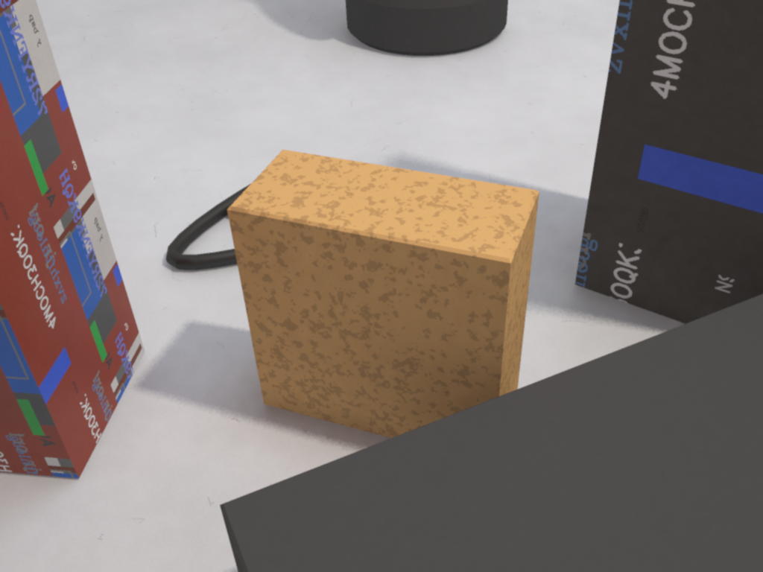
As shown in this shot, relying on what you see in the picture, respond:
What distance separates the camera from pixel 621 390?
20.2cm

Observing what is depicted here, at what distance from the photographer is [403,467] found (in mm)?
185

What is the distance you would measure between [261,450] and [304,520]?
0.261 feet

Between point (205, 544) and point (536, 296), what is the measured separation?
0.15 meters

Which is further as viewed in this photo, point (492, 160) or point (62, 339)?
point (492, 160)

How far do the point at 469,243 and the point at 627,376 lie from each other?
55mm

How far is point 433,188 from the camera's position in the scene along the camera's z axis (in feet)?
0.72

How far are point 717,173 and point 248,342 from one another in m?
0.17

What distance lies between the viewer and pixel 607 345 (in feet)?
0.93

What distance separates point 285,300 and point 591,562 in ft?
0.37

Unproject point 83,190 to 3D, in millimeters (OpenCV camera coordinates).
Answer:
(-90, -29, 237)

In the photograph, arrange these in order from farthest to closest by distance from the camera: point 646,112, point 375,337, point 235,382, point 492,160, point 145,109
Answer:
point 145,109, point 492,160, point 235,382, point 646,112, point 375,337

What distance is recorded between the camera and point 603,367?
0.21 metres

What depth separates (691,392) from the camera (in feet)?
0.66

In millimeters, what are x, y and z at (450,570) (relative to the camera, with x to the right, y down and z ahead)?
(14, 60, 164)

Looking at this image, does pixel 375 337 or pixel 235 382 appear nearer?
pixel 375 337

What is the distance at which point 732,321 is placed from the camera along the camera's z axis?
22.1cm

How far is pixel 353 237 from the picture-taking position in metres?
0.21

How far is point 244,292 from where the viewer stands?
9.22 inches

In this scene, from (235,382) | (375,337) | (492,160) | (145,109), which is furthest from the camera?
(145,109)

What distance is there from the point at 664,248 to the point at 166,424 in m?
0.18

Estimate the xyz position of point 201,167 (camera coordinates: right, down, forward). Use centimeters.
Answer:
(-9.0, -6.0, 39.3)
